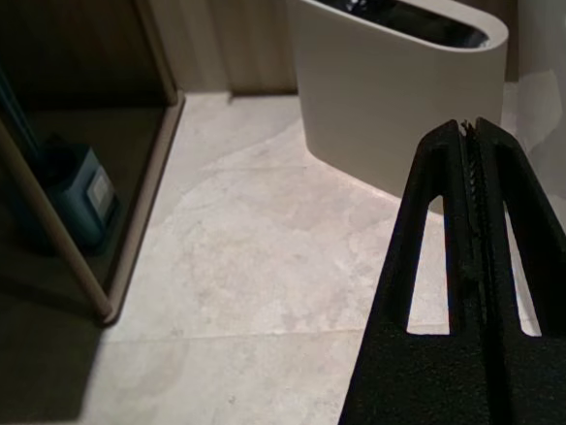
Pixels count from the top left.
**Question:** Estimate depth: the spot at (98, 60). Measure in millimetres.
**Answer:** approximately 1167 millimetres

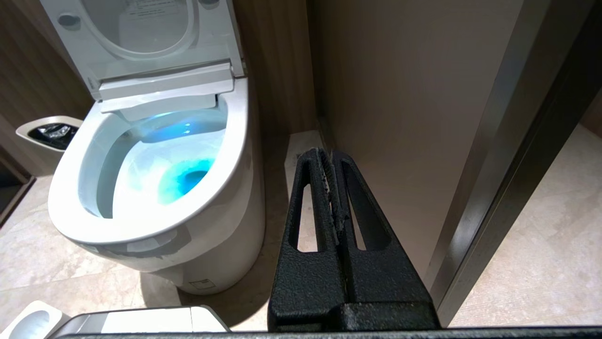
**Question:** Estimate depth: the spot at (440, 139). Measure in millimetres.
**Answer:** approximately 254 millimetres

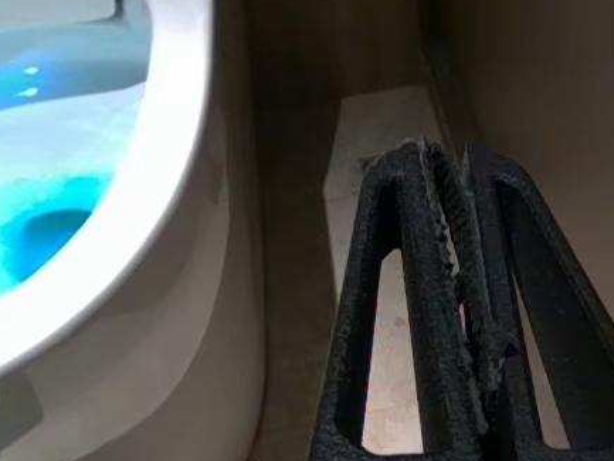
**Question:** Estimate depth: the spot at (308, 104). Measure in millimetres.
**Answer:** approximately 1260 millimetres

